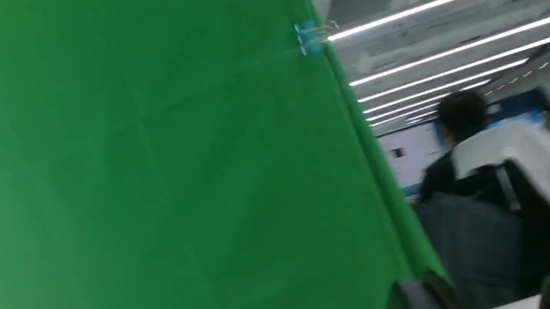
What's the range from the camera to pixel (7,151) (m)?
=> Approximately 0.652 metres
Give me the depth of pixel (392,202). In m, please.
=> Approximately 0.649 metres
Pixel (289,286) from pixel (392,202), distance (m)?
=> Approximately 0.123 metres
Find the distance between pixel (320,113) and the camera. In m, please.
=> Approximately 0.642 metres
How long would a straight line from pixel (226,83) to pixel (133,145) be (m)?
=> Approximately 0.105 metres
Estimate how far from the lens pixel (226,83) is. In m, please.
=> Approximately 0.642 metres
